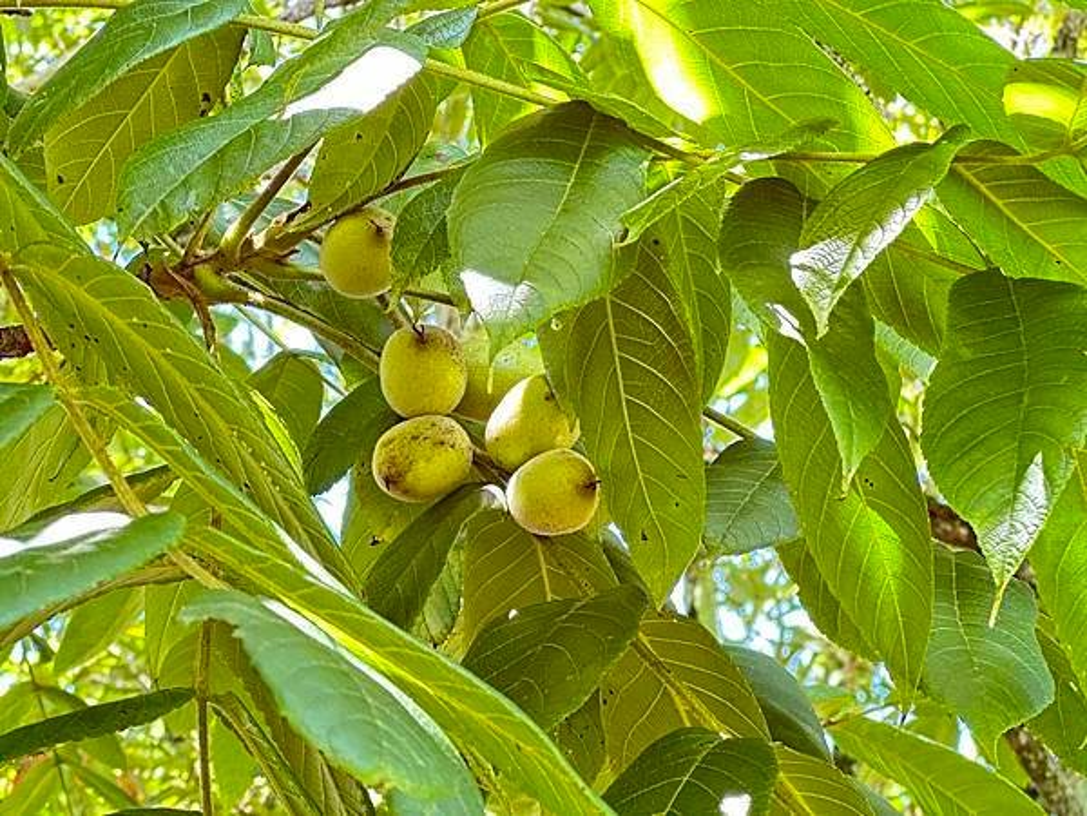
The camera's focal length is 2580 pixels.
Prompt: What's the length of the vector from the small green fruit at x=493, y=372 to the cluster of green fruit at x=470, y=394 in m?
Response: 0.028

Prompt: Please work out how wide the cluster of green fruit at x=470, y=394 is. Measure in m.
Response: 0.083

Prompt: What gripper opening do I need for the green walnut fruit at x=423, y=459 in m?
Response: 0.035

